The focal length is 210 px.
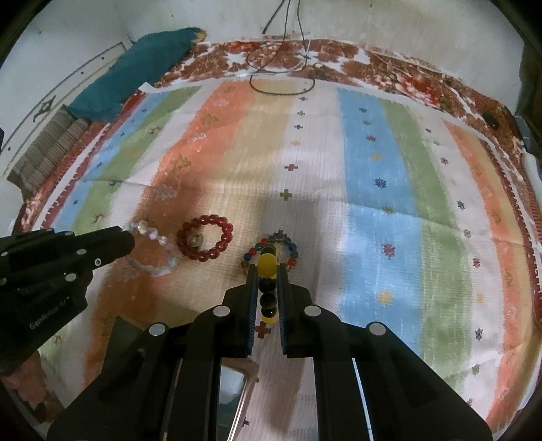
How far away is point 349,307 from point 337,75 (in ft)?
2.061

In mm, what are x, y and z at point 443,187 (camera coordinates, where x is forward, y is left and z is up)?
(282, -319, 63)

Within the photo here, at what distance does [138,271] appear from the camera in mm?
230

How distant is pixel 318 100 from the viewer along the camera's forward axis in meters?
0.415

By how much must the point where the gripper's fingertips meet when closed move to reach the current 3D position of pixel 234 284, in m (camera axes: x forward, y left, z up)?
(0.099, 0.042, -0.034)

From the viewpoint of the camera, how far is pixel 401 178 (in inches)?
11.46

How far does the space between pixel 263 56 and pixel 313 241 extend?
67.6 cm

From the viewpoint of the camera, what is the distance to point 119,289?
0.215 meters

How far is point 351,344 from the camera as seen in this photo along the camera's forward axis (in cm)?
6.5

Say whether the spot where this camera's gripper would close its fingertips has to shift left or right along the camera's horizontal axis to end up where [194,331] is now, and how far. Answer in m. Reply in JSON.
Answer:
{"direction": "left", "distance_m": 0.029}

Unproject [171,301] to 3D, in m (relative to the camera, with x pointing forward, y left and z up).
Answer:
(0.217, 0.119, -0.095)

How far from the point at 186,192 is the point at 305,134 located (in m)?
0.227

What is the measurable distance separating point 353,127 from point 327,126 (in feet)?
0.178

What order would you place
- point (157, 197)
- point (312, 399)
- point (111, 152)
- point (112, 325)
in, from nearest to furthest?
point (312, 399)
point (112, 325)
point (157, 197)
point (111, 152)

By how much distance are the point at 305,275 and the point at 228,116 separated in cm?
34.7

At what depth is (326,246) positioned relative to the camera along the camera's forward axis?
24.2cm

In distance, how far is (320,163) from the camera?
1.016ft

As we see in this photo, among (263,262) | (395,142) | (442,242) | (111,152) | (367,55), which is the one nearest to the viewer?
(263,262)

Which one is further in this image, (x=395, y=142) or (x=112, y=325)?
(x=395, y=142)

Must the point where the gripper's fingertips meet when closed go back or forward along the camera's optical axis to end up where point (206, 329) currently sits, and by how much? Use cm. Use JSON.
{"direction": "back", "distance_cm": 6.3}

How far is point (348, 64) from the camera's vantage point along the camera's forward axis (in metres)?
0.517

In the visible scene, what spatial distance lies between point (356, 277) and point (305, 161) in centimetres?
19.0

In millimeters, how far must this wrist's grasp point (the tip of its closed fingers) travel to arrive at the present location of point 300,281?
105

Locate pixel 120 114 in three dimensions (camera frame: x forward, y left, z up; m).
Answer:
(0.469, 0.477, 0.341)

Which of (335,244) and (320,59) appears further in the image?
(320,59)

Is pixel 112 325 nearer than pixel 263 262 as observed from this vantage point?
No

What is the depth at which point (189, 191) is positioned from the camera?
11.78 inches
